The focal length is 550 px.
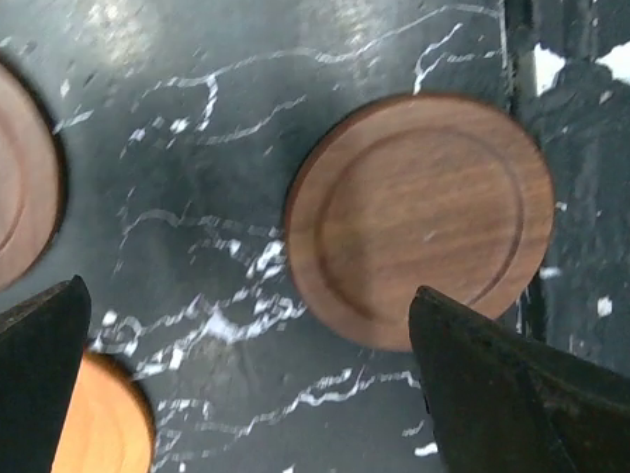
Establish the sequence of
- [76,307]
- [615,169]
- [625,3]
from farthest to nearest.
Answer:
[615,169], [625,3], [76,307]

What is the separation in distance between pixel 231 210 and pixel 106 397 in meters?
0.082

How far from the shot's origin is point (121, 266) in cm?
18.2

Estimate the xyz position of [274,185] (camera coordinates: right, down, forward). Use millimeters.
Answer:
(-13, -17, 180)

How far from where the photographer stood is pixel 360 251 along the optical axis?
0.186 m

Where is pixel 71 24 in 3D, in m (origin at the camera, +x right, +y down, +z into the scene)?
(-0.071, -0.062, 0.153)

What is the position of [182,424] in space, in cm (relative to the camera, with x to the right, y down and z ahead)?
(-5.1, 7.2, 20.8)

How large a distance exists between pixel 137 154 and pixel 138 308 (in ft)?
0.181

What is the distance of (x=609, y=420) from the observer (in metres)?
0.070

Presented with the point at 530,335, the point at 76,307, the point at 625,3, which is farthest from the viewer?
the point at 530,335

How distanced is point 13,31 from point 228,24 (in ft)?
0.207

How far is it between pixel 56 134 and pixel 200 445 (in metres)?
0.129

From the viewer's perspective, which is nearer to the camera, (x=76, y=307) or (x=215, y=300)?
(x=76, y=307)

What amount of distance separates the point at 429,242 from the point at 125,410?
12.3 centimetres

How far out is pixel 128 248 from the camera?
180 millimetres

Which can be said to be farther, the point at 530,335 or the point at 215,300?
the point at 530,335

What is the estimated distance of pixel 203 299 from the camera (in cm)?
19.1

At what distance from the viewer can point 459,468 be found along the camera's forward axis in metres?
0.118

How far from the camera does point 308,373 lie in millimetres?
208

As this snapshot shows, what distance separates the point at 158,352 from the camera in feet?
0.643

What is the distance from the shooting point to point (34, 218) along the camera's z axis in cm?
16.5

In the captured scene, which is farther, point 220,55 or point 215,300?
point 215,300
